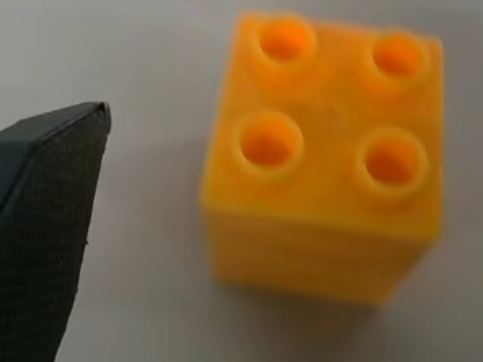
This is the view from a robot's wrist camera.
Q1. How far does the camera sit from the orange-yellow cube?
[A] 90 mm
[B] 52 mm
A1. [A] 90 mm

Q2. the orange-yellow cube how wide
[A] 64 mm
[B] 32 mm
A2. [B] 32 mm

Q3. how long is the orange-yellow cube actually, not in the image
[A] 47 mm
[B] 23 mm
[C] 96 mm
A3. [A] 47 mm

